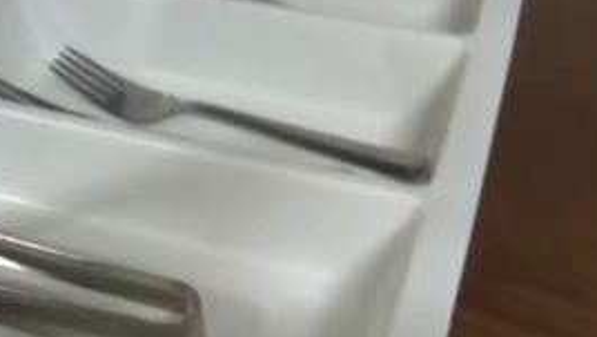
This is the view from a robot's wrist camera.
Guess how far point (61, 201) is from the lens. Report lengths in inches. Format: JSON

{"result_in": 12.3}

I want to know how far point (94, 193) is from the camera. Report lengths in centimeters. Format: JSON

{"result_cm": 30.4}

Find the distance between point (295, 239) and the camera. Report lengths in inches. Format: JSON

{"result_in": 11.2}

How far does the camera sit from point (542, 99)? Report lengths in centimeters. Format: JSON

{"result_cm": 37.5}

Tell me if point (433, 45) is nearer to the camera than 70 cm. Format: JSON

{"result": true}

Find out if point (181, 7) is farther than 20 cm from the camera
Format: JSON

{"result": true}

